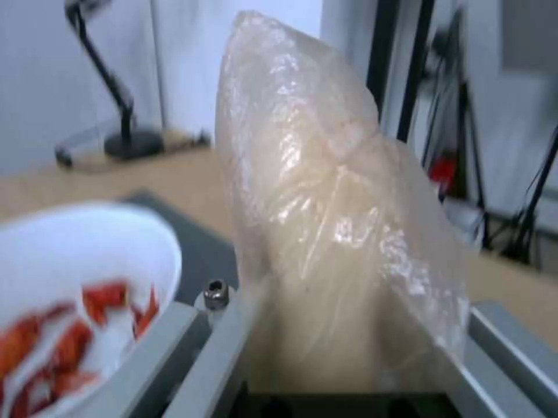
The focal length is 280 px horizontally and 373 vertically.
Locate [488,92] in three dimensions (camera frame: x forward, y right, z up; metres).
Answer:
(2.245, 1.654, 0.707)

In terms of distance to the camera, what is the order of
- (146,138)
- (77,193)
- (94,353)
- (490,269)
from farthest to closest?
(146,138) > (77,193) > (490,269) > (94,353)

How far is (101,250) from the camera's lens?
0.350 meters

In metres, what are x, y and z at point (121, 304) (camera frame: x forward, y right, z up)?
(0.339, -0.192, -0.085)

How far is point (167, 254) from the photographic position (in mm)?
299

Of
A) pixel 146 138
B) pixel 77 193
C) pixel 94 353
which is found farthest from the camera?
pixel 146 138

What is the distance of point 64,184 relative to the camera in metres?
0.596

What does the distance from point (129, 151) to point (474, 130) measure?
8.357 feet

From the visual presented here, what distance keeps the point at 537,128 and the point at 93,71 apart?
285.9 cm

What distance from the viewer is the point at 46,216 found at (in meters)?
0.326

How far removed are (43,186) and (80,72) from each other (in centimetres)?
55.6

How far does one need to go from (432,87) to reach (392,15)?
3.548 feet

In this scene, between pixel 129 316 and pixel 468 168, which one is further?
pixel 468 168

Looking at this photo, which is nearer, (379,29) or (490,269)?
(490,269)

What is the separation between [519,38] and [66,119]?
6.491 feet

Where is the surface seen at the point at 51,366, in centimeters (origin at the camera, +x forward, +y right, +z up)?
(28.0, -22.9, -11.7)

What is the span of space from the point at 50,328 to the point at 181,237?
0.197 m

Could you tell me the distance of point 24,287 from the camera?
1.035 ft

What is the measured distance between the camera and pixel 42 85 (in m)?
0.899

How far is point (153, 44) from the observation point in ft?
2.691

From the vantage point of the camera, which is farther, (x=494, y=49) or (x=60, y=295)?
(x=494, y=49)

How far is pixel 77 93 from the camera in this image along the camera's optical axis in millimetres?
989

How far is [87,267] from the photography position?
34.9 centimetres
